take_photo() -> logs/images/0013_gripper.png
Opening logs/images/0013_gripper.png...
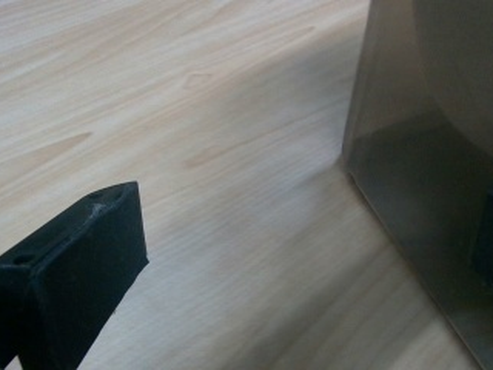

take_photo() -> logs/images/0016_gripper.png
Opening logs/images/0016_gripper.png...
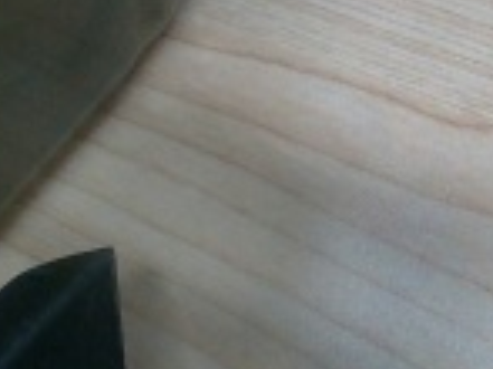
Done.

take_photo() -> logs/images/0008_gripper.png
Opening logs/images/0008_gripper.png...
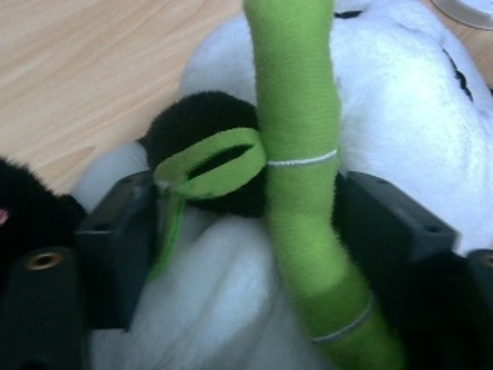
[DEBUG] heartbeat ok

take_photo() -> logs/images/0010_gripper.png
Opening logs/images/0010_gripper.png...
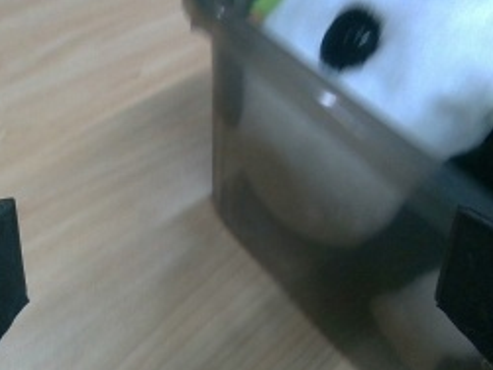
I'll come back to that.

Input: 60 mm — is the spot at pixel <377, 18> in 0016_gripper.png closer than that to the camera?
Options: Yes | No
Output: No
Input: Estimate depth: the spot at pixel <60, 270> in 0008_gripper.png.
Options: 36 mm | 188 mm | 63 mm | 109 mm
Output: 63 mm
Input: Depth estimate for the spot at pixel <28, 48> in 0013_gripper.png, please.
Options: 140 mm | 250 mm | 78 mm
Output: 250 mm
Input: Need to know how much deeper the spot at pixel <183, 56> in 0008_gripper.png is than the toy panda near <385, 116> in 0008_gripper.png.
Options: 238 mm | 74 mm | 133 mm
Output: 133 mm
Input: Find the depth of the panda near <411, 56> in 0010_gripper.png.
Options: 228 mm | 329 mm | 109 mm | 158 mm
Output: 158 mm
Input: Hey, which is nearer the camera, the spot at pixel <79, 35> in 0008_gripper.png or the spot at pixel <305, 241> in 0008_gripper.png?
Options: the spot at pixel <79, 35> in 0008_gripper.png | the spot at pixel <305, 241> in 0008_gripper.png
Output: the spot at pixel <305, 241> in 0008_gripper.png
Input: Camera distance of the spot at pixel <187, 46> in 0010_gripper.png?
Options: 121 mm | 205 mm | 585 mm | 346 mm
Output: 346 mm
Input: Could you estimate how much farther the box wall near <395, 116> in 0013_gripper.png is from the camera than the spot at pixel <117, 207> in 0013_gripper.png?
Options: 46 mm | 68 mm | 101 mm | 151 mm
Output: 46 mm
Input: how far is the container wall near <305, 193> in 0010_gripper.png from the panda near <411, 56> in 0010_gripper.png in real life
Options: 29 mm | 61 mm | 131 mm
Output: 61 mm
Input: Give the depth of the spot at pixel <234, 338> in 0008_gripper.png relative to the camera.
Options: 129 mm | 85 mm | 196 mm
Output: 85 mm
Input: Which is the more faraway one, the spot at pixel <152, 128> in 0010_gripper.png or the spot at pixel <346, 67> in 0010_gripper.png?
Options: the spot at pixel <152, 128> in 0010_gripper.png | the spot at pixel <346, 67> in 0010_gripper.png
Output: the spot at pixel <152, 128> in 0010_gripper.png
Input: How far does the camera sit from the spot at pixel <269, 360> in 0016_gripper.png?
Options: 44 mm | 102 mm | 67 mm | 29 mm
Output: 102 mm
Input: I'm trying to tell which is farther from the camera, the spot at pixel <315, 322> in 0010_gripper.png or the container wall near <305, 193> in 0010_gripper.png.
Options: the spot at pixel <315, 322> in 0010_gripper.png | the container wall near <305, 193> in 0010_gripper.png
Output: the spot at pixel <315, 322> in 0010_gripper.png
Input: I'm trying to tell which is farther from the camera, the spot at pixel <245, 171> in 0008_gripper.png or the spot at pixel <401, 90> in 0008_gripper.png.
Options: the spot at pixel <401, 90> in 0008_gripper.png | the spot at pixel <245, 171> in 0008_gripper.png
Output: the spot at pixel <401, 90> in 0008_gripper.png
